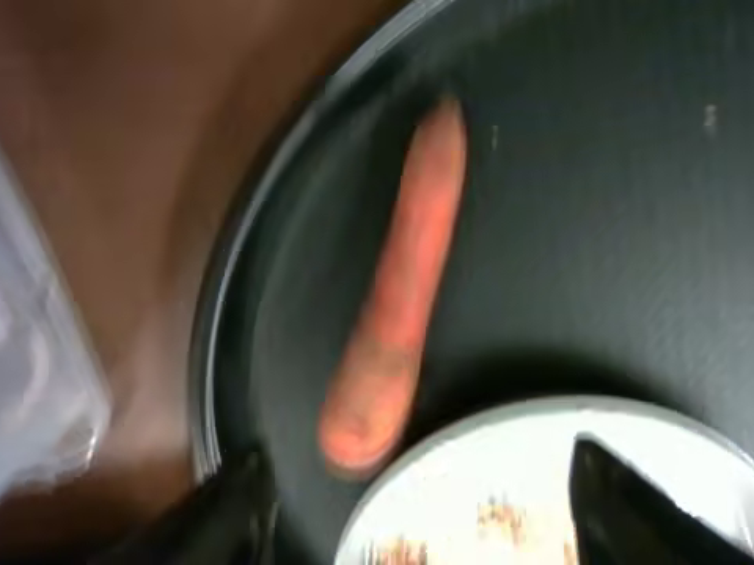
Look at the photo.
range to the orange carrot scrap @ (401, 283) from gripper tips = 8 centimeters
